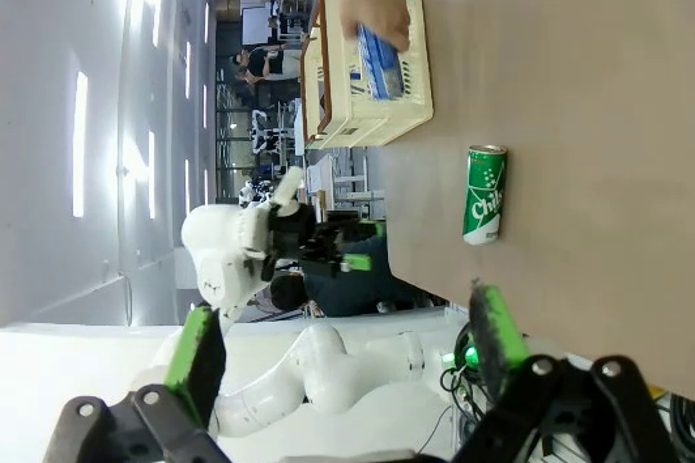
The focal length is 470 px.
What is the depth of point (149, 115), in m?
4.221
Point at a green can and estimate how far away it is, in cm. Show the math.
Pixel: (486, 196)
Opposite edges: (465, 194), (503, 196)
Apparent span = √((503 - 465)² + (196 - 194)²) = 38 px
Actual span ≈ 5.3 cm
Distance = focal length · actual span / apparent span = 470 · 5.3 / 38 = 65.6 cm
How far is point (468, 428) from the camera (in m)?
0.983
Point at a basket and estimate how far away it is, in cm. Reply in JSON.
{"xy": [379, 113], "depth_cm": 85.3}
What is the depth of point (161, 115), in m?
4.556
